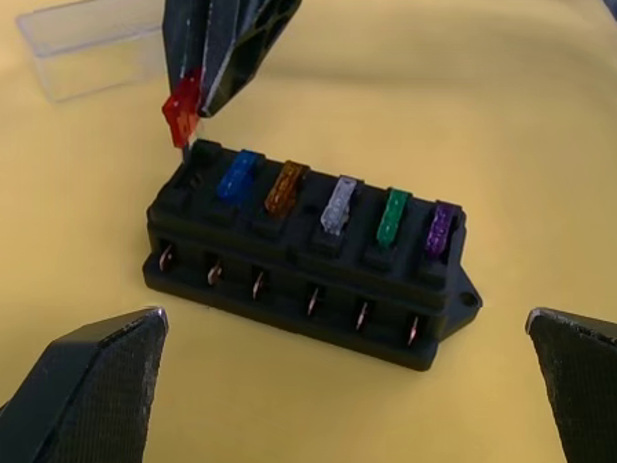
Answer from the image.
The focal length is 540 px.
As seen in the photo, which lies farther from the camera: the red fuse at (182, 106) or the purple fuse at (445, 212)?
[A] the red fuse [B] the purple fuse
[B] the purple fuse
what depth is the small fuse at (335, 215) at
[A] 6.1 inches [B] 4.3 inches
[A] 6.1 inches
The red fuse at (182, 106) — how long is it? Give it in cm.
1.7 centimetres.
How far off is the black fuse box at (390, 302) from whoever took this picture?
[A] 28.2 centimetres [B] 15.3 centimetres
[B] 15.3 centimetres
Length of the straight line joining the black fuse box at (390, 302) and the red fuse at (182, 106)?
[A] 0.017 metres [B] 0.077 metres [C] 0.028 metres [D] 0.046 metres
[B] 0.077 metres
